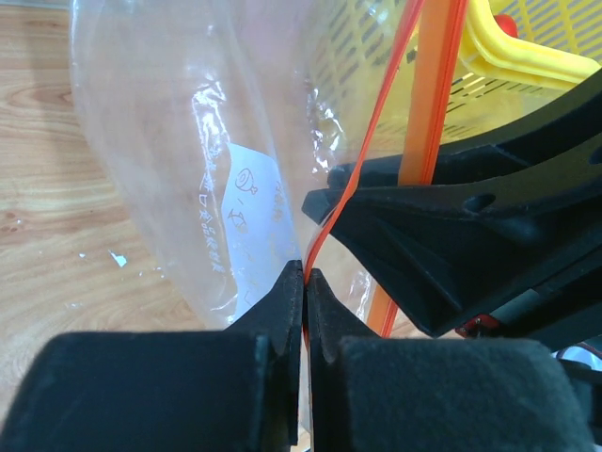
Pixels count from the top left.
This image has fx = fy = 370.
Relative to the end effector, the white label falls on the left.
Ignoring sideways offset, the white label is ahead of the fingertips along the approach axis by 6 inches.
